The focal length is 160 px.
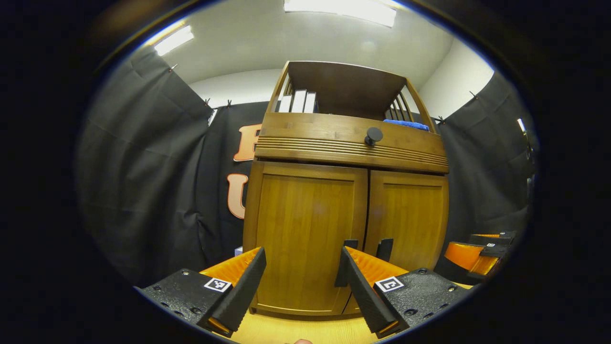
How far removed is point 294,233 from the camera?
31.1 cm

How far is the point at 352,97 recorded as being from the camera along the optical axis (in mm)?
683

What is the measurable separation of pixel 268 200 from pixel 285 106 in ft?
1.207

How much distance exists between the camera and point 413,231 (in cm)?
29.5

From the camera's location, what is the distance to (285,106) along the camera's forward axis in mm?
482

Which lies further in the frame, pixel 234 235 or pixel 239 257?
pixel 234 235

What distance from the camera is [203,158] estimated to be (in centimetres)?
89.0

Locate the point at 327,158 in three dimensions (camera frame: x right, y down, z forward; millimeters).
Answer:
(52, -40, 333)

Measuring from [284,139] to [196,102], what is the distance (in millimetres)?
987

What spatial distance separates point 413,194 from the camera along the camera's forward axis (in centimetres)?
31.4

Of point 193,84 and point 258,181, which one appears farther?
point 193,84

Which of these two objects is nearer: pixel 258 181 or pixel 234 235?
pixel 258 181

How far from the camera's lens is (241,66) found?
1543 millimetres

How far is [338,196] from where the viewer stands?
12.78 inches

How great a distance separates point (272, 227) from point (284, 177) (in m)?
0.130

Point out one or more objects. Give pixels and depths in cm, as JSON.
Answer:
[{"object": "blue cloth", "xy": [405, 123], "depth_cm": 37.5}, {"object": "round dark knob", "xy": [373, 135], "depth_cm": 30.6}]

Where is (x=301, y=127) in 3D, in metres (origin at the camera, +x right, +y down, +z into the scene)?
(-0.006, -0.132, 0.361)

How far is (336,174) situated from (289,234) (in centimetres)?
18.5
